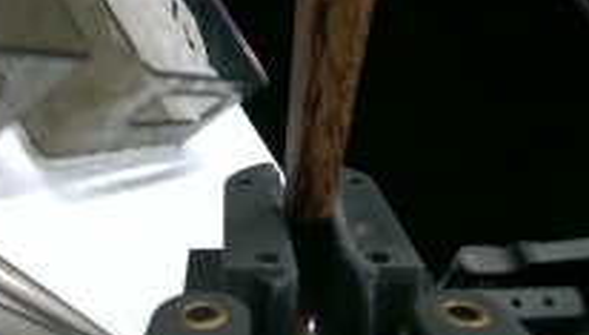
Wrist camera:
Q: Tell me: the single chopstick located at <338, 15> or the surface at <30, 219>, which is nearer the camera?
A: the single chopstick located at <338, 15>
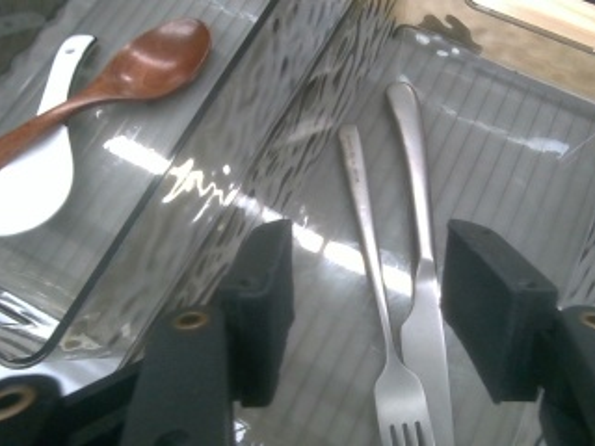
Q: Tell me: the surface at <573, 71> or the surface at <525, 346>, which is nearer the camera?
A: the surface at <525, 346>
